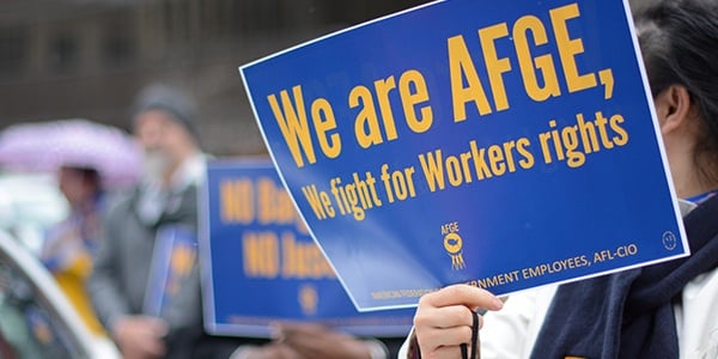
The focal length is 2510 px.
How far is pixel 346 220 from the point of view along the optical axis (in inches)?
156

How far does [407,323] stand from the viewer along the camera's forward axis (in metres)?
7.82

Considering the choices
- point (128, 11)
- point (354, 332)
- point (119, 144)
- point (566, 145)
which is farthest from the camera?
point (128, 11)

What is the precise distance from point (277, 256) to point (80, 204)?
16.4 ft

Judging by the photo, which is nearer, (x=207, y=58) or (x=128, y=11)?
(x=207, y=58)

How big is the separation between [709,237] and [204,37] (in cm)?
2228

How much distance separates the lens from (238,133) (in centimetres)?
2689

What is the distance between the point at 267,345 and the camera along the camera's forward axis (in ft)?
27.1

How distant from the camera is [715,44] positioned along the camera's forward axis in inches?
147

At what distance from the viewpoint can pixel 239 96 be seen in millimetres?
26594

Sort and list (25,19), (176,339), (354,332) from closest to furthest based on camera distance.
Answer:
(354,332) → (176,339) → (25,19)

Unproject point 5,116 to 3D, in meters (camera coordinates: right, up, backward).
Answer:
(-5.69, 1.01, -40.31)

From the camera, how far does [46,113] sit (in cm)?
3884

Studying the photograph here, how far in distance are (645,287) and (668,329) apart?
131 millimetres

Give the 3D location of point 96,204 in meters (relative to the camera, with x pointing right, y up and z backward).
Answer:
(-1.40, -0.13, -13.37)

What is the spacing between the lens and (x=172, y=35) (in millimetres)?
27500

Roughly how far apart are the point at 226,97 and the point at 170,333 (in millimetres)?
18170

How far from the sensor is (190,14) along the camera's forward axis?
23.4 metres

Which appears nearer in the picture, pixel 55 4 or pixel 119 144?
pixel 119 144

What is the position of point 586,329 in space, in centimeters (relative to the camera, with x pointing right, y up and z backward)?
(36, -23, -390)

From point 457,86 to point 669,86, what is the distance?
0.42 m

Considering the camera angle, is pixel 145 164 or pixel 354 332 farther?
pixel 145 164

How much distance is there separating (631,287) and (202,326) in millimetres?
5717
